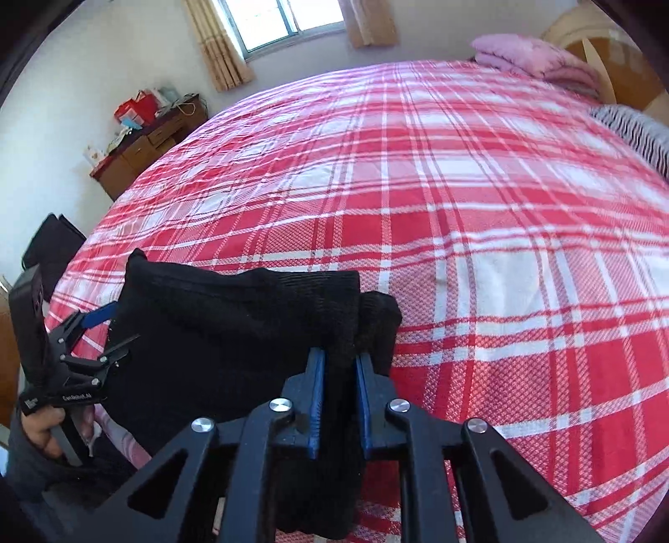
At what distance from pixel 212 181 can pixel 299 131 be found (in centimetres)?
17.6

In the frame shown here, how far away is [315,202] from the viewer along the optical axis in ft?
0.800

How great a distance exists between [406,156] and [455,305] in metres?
0.205

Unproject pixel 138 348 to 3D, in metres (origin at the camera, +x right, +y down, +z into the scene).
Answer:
(-0.159, 0.049, 0.158)

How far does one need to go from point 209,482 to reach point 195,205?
38.5cm

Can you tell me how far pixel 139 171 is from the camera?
4.552 feet

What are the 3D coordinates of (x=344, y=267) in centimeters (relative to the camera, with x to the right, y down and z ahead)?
(0.6, -1.4, 18.1)

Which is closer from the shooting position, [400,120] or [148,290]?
[148,290]

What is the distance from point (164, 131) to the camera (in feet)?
5.018

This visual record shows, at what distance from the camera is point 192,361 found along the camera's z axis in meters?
0.144

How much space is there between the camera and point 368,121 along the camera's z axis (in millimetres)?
351

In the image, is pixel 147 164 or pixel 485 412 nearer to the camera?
pixel 485 412

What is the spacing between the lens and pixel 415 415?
6.9 cm

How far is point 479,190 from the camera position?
0.627ft

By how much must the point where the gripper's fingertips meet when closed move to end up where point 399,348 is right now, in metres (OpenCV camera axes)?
(0.033, -0.003, 0.006)

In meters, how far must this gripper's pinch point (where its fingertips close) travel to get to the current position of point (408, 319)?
0.046

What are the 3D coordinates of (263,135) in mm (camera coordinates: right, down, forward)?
(-151, -313, 454)

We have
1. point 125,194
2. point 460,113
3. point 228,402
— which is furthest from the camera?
point 125,194

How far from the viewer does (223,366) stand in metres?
0.139

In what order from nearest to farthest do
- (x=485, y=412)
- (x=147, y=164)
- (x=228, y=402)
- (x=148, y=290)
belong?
1. (x=485, y=412)
2. (x=228, y=402)
3. (x=148, y=290)
4. (x=147, y=164)

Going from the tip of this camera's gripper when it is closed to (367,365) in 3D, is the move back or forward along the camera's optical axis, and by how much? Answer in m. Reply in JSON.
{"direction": "back", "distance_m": 0.028}

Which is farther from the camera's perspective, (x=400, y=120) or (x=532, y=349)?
(x=400, y=120)

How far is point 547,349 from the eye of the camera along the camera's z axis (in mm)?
97

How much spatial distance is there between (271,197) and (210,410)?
0.228 meters

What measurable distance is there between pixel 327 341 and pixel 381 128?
33.9 centimetres

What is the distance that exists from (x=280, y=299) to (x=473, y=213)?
0.151 m

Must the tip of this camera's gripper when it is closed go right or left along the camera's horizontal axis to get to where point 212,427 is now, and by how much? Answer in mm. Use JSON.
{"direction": "left", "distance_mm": 38}
